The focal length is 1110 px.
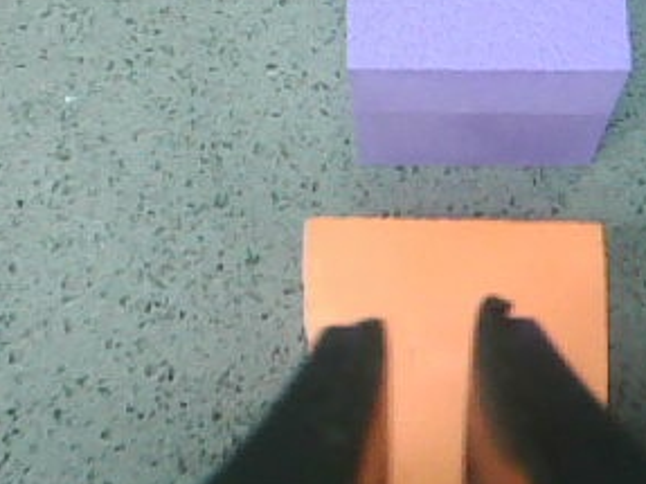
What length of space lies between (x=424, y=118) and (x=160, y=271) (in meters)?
0.078

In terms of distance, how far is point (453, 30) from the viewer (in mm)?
229

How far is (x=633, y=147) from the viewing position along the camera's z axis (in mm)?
280

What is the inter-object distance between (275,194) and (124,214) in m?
0.038

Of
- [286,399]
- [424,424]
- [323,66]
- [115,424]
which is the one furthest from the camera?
[323,66]

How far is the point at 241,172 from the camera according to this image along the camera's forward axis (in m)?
0.288

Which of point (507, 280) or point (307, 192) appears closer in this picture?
point (507, 280)

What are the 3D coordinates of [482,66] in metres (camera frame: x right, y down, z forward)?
(0.033, -0.036, 0.226)

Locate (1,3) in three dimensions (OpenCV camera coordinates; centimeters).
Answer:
(-8.7, -6.5, 30.8)

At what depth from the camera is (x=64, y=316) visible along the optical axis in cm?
28.1

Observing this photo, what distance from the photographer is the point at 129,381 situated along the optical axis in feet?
0.905

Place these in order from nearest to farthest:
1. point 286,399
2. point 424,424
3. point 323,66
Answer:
1. point 286,399
2. point 424,424
3. point 323,66

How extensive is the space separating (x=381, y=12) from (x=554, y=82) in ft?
0.130

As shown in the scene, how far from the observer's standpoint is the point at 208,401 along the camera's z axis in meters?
0.273

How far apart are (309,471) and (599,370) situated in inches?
5.44

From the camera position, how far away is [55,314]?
28.2 centimetres

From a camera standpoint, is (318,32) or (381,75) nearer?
(381,75)

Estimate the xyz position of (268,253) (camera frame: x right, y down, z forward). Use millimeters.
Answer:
(-13, 3, 282)

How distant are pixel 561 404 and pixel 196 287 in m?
0.195

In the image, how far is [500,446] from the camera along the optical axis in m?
0.096

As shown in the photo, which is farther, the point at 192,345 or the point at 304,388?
the point at 192,345

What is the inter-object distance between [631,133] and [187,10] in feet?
0.406

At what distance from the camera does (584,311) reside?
0.703ft
